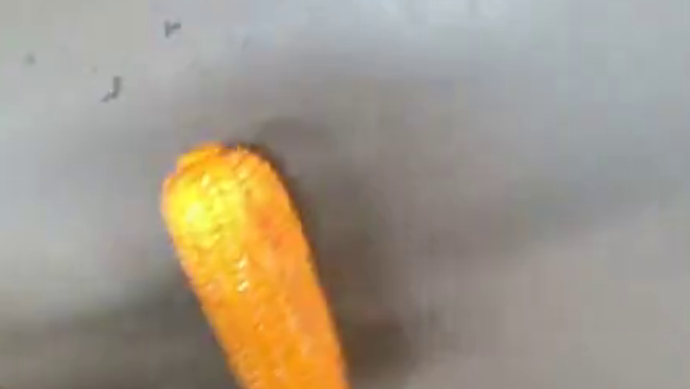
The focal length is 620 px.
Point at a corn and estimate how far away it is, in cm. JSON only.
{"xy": [228, 212], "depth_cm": 21.3}
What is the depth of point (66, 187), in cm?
26.4
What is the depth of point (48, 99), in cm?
25.4
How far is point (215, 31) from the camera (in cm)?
23.8
